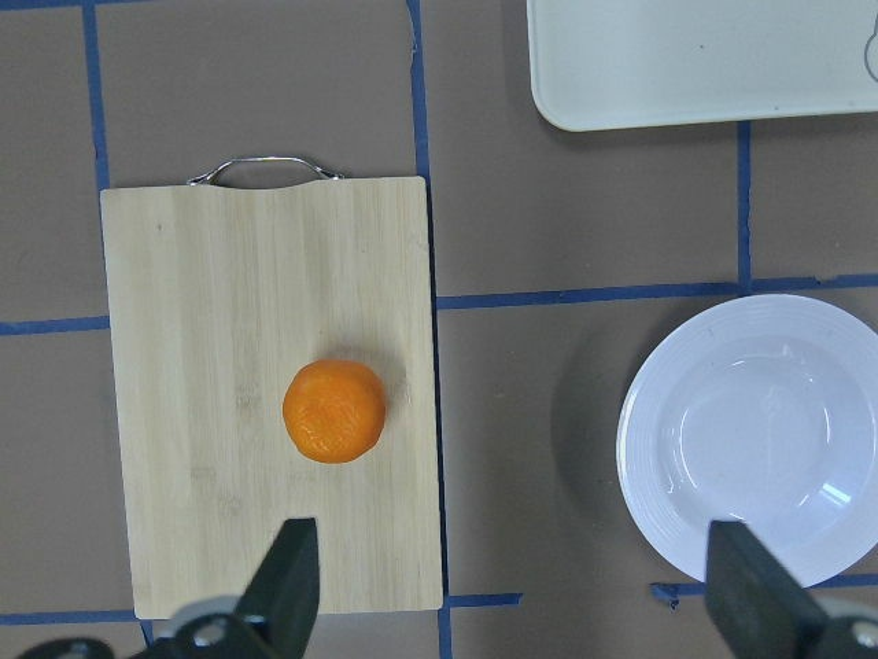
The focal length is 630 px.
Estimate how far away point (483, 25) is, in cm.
46.7
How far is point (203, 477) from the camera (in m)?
0.493
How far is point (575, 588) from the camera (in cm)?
50.8
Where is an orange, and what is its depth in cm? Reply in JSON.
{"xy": [334, 412], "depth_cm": 42.2}
